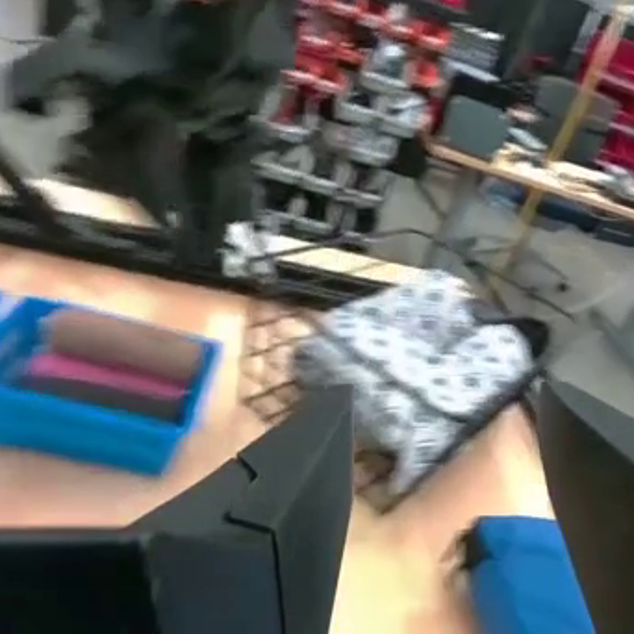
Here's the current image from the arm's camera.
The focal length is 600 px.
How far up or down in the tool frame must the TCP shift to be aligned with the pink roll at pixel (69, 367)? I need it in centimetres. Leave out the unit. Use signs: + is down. 13.9
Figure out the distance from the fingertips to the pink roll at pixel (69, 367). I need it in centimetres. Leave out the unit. 39.7
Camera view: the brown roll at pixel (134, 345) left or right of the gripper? left
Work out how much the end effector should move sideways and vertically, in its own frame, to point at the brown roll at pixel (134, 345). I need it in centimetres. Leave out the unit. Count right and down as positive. (-19.6, 12.6)
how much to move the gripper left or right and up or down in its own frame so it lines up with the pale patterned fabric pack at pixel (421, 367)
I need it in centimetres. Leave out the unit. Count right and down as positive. (1.8, 18.4)
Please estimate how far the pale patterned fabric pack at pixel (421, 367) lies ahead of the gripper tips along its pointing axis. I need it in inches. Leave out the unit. 14.8
